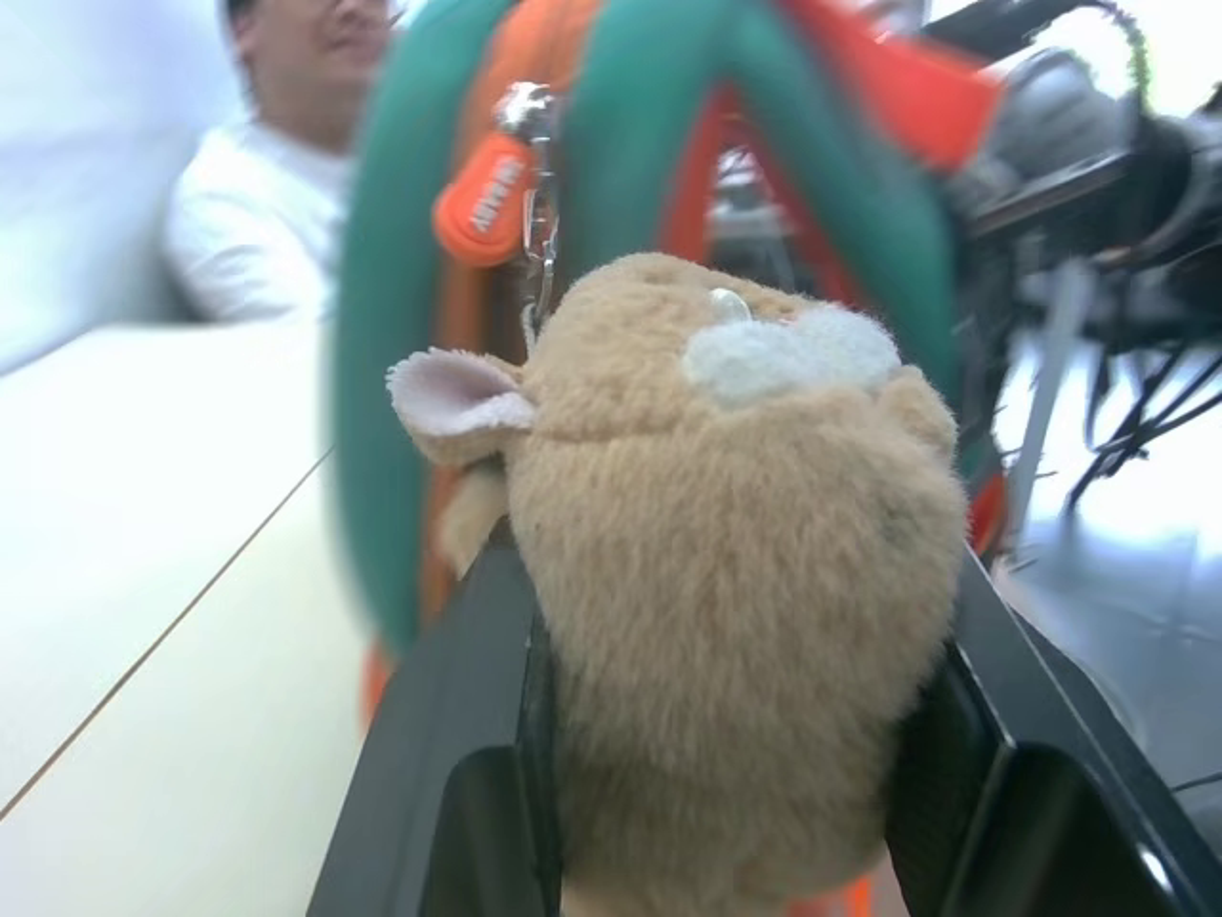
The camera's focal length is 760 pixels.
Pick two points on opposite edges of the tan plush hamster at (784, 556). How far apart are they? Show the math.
Physical span ≈ 3.9 cm
Opposite edges: (552, 636), (964, 496)
Span in the image = √((964 - 552)² + (636 - 496)²) = 435 px
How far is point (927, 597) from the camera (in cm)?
6.3
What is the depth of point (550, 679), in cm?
6.6
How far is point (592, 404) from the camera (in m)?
0.071
